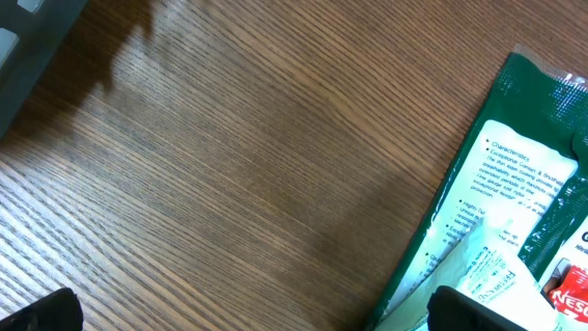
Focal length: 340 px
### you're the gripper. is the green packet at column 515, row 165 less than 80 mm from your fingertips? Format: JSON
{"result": false}

